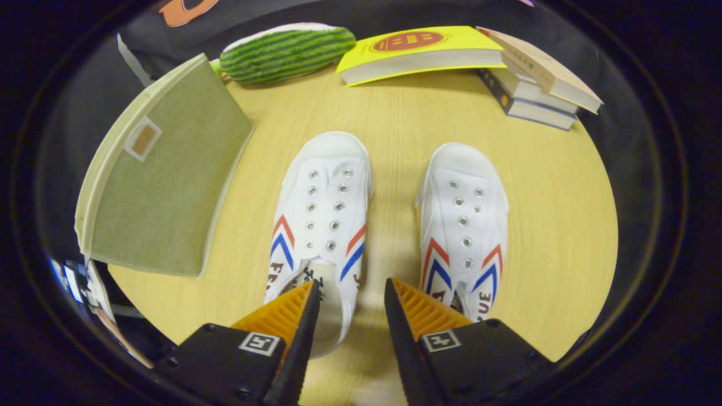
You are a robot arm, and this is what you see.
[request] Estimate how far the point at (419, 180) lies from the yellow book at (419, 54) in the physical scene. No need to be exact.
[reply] I'd say 22 cm.
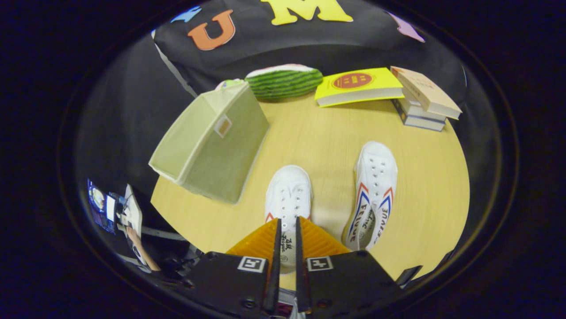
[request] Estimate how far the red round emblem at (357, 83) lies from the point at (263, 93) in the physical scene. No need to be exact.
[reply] I'd say 33 cm.
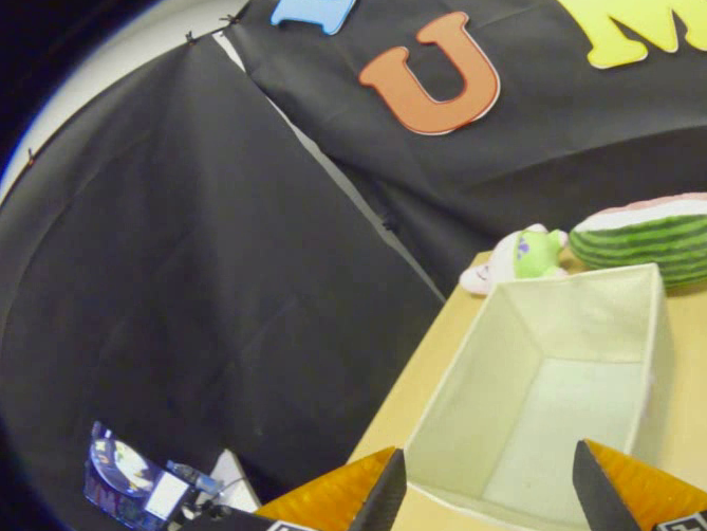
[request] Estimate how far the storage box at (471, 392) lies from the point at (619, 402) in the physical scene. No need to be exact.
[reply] I'd say 18 cm.
